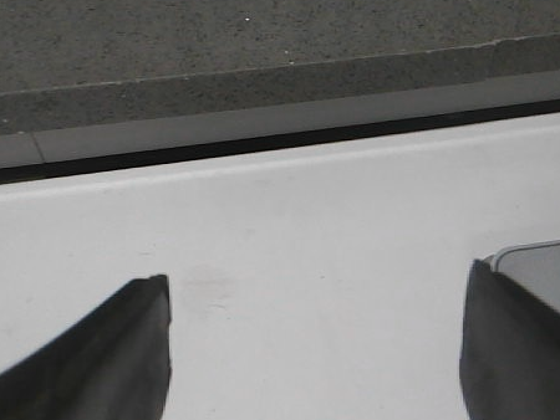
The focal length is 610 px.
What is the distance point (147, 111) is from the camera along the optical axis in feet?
1.58

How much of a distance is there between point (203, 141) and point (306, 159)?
0.09m

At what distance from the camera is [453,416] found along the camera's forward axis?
391mm

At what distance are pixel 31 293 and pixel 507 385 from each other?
1.371ft

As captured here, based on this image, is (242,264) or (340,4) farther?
(340,4)

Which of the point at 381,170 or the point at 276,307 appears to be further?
the point at 381,170

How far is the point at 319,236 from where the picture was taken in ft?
1.58

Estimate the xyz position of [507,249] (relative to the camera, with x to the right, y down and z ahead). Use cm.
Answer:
(16.0, 2.8, 42.4)

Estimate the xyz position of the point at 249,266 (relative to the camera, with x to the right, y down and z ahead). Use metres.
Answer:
(-0.023, 0.043, 0.467)

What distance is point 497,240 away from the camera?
0.47 m

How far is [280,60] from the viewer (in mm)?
472

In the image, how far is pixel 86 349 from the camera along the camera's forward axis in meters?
0.09

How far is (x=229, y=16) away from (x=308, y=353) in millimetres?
283

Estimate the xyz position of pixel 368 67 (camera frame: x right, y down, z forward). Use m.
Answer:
(0.071, -0.115, 0.482)

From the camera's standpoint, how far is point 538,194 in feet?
1.65

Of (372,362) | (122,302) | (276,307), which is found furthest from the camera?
(276,307)

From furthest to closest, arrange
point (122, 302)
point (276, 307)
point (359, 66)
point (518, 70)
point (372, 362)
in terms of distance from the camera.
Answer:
point (518, 70)
point (359, 66)
point (276, 307)
point (372, 362)
point (122, 302)

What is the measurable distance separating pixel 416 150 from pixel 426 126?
1.38 inches

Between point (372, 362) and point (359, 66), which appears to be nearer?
point (372, 362)

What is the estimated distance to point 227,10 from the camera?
51.7cm

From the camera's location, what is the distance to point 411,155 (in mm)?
536

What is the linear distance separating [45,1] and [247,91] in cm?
19.8

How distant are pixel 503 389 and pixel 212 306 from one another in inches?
14.12
